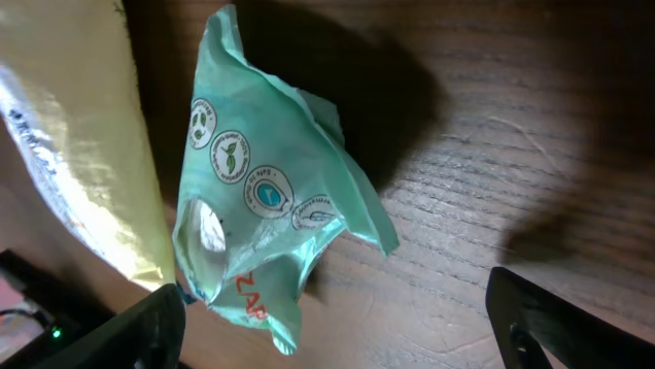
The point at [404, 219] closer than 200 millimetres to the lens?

Yes.

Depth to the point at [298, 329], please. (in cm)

13

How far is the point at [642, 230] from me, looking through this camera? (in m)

0.08

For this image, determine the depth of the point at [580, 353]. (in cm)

6

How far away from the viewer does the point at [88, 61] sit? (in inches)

4

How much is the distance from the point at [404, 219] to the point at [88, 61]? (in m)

0.11

